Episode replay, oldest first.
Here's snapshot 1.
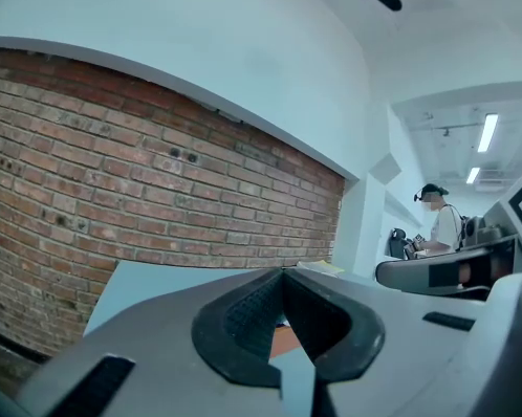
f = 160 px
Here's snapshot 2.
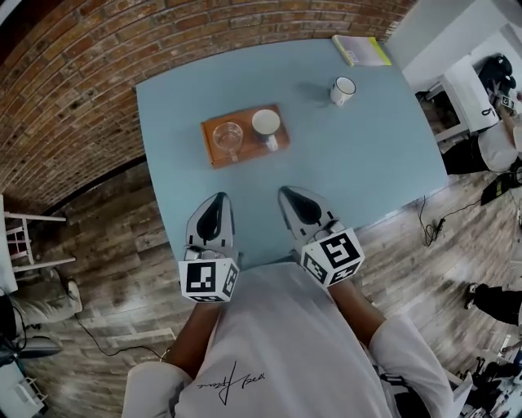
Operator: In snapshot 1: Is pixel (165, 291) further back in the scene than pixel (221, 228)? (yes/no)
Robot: No
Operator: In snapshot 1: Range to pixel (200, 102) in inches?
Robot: 22.4
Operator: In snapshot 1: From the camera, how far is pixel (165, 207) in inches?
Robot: 22.2
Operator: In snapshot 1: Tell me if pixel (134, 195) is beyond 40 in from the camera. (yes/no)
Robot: No
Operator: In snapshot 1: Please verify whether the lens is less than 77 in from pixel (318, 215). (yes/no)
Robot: Yes
